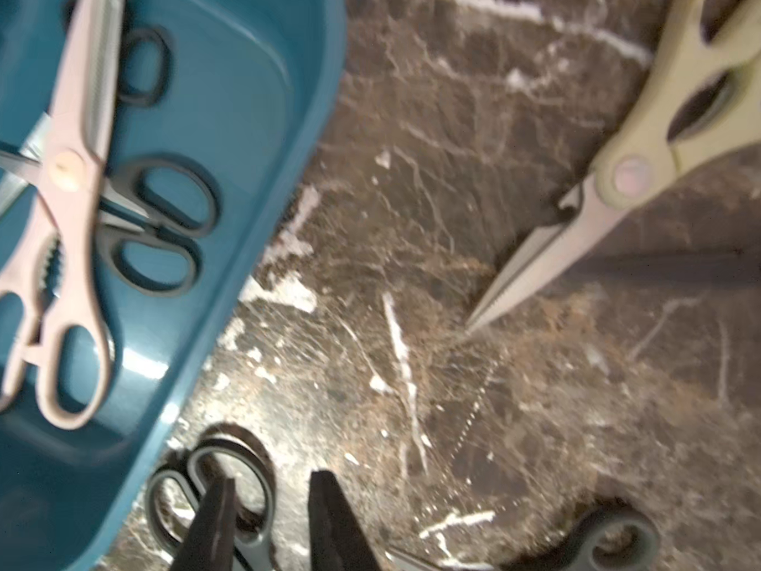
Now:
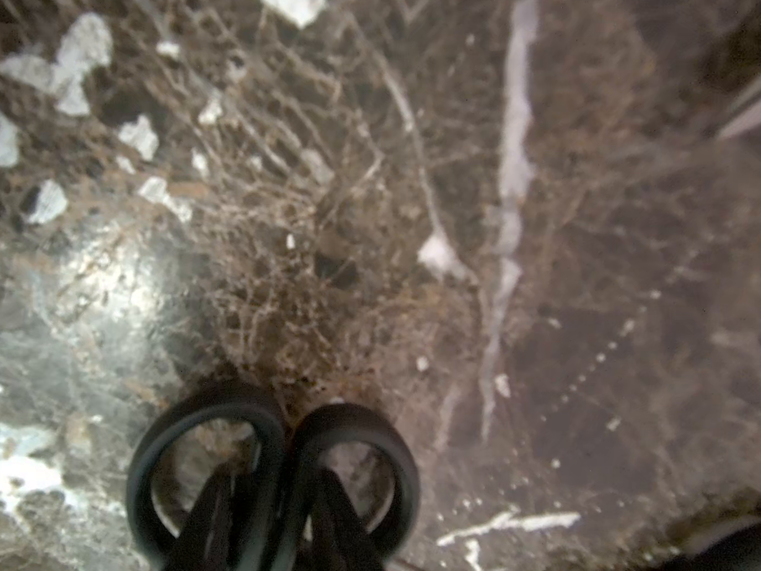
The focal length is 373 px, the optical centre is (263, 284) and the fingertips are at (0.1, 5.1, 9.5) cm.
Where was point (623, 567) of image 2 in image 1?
[535, 547]
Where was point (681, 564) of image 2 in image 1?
[567, 540]
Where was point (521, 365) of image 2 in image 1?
[431, 429]
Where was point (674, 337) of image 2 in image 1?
[500, 408]
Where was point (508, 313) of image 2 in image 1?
[417, 405]
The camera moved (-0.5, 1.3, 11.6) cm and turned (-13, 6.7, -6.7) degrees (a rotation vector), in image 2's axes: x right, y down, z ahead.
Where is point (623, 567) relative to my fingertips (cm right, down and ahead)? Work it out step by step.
Match in image 1: (535, 547)
Lens distortion: small
Without the rotation = (535, 547) rotated by (13, -6.7, 6.7) degrees = (425, 446)
Shift in x = 425 - 623 = -198 px
Pixels from centre = 425 - 263 = 162 px
Depth = (focal length * move right - pixels from centre * move ahead) / shift = (373 * (-0.5) - 162 * 11.6) / (-198) = (-186.5 - 1879.2) / (-198) = -2065.7 / (-198) = 10.4 cm
Right of the camera ≈ 10.1 cm
Down from the camera ≈ 7.4 cm
Offset = (right, down, depth) - fingertips = (10.1, 7.4, 10.4) - (0.1, 5.1, 9.5) = (10.0, 2.3, 0.9) cm
Between the fingers? no
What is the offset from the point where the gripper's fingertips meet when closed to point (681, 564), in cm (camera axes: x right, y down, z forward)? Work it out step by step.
Match in image 1: (567, 540)
Lens distortion: small
Without the rotation = (567, 540) rotated by (13, -6.7, 6.7) degrees = (450, 442)
Shift in x = 450 - 681 = -231 px
Pixels from centre = 450 - 263 = 187 px
Depth = (focal length * move right - pixels from centre * move ahead) / shift = (373 * (-0.5) - 187 * 11.6) / (-231) = (-186.5 - 2169.2) / (-231) = -2355.7 / (-231) = 10.2 cm
Right of the camera ≈ 11.5 cm
Down from the camera ≈ 7.1 cm
Offset = (right, down, depth) - fingertips = (11.5, 7.1, 10.2) - (0.1, 5.1, 9.5) = (11.4, 2.0, 0.7) cm
Between the fingers? no
